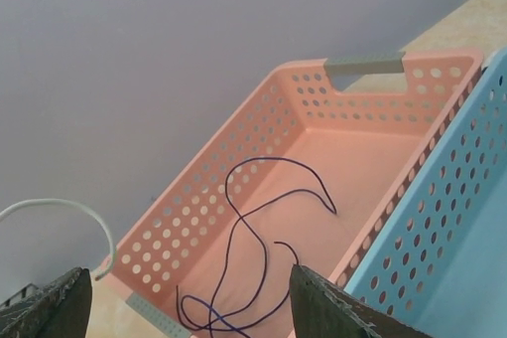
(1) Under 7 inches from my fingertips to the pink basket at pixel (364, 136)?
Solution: nope
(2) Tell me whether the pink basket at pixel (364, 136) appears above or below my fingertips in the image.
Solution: above
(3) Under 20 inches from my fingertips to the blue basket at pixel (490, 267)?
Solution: yep
